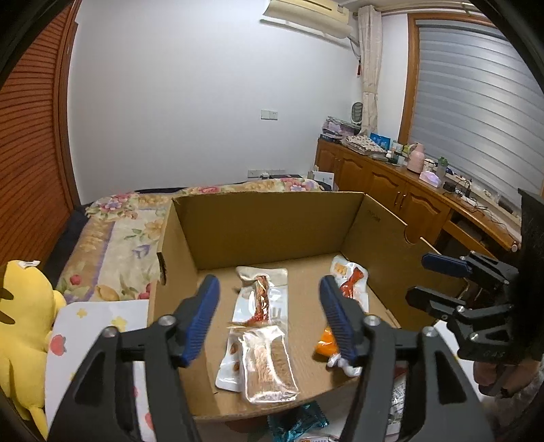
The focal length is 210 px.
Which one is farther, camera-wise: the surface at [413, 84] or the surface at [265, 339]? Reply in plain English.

Looks like the surface at [413, 84].

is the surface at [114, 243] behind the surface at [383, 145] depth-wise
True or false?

False.

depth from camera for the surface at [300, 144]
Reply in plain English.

About 2.1 metres.

